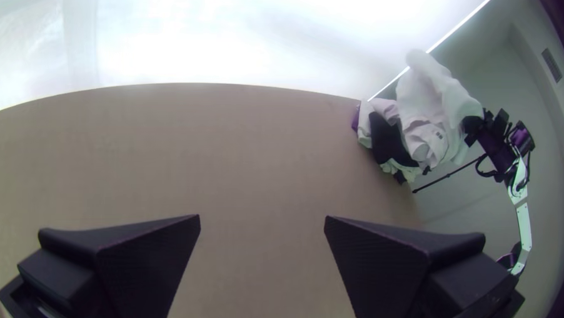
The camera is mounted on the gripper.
Operator: Is point (x=367, y=20) in front of point (x=232, y=135), as seen from the camera?
Robot: no
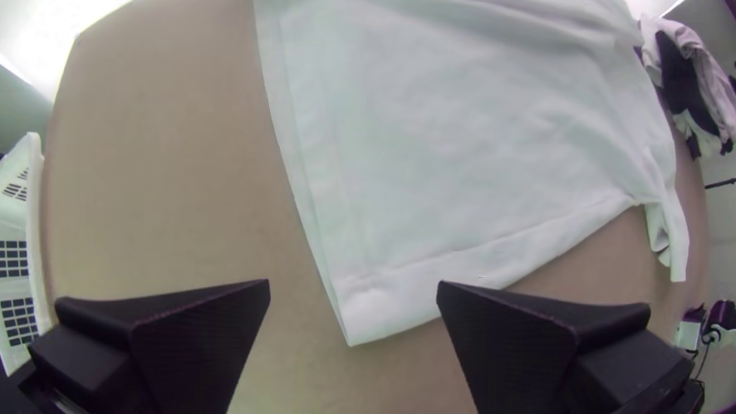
Operator: Is point (x=350, y=69) in front of point (x=195, y=331), as seen from the camera?
Robot: no
